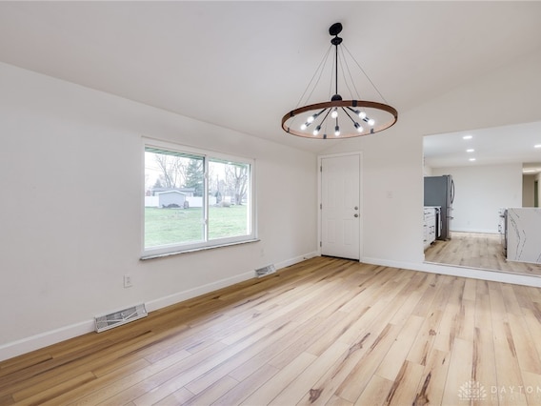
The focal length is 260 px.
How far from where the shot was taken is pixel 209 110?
10.7ft

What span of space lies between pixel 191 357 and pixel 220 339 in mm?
325

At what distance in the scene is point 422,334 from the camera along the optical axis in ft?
8.05

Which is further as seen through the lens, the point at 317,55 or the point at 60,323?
the point at 317,55

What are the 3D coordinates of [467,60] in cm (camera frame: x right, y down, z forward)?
(256, -186, 356)

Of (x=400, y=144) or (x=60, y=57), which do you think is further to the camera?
(x=400, y=144)

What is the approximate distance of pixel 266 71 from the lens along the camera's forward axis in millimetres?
2908

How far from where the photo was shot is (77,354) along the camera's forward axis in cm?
206

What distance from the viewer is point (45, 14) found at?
1.71 metres

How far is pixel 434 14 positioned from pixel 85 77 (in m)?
3.38

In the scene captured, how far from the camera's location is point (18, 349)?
201 centimetres

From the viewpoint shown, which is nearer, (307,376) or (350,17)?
(307,376)

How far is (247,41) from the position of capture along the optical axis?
2.43m

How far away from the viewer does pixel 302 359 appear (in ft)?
6.68

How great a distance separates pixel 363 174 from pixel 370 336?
136 inches

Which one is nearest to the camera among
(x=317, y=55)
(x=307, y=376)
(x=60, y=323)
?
(x=307, y=376)

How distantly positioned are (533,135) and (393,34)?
4.50 m

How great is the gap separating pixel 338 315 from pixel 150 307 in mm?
2054

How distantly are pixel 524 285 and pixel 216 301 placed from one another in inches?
169

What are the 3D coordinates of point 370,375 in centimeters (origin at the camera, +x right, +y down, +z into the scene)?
(70, 120, 187)

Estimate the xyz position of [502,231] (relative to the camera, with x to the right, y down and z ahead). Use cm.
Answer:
(562, 68, 665)

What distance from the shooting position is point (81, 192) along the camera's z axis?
7.75ft

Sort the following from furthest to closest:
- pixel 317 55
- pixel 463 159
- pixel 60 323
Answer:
pixel 463 159 → pixel 317 55 → pixel 60 323
